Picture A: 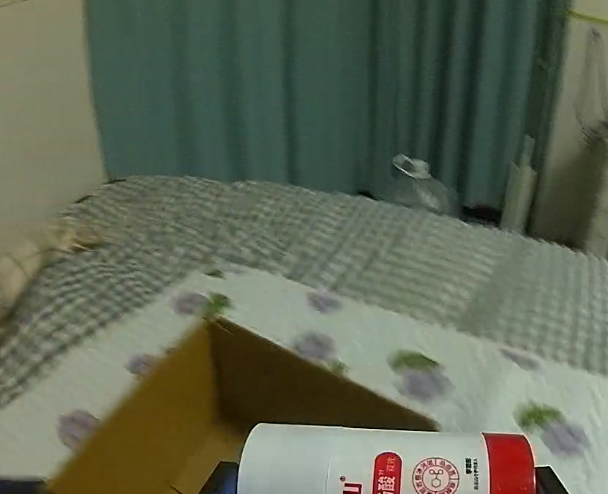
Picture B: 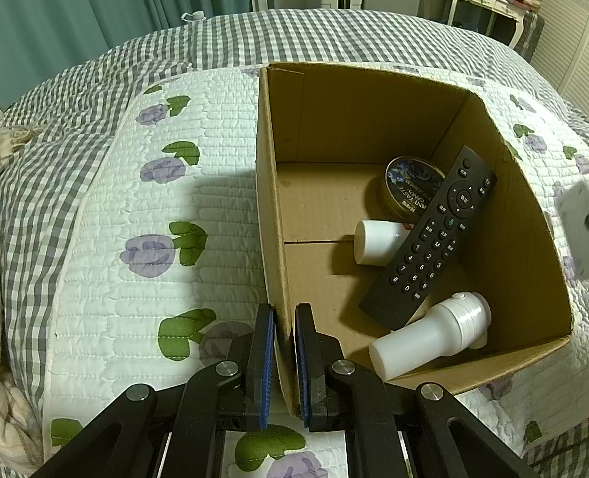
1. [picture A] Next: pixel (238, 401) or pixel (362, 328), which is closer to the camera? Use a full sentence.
Between pixel (238, 401) and pixel (362, 328), the lens is nearest to pixel (238, 401).
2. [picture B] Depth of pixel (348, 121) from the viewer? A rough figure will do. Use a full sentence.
Measured from the camera, pixel (348, 121) is 230 millimetres away.
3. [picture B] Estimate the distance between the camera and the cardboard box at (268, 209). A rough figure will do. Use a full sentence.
Seen from the camera, the cardboard box at (268, 209) lies at a depth of 143 millimetres.
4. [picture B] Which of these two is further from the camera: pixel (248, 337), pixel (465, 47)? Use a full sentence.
For pixel (248, 337) versus pixel (465, 47), the deeper object is pixel (465, 47).
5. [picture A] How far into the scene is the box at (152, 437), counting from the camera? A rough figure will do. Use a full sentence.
The box at (152, 437) has a depth from the camera of 295 millimetres.
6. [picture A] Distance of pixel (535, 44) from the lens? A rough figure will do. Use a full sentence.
Pixel (535, 44) sits 1821 millimetres from the camera.
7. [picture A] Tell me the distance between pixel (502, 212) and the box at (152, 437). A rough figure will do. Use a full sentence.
The 3D distance between pixel (502, 212) and the box at (152, 437) comes to 2254 millimetres.
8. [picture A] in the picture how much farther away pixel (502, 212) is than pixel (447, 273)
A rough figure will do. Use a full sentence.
The extra depth of pixel (502, 212) over pixel (447, 273) is 1659 millimetres.
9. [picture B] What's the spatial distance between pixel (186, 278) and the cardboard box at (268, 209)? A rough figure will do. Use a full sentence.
Measured in 3D, the distance from pixel (186, 278) to the cardboard box at (268, 209) is 98 millimetres.
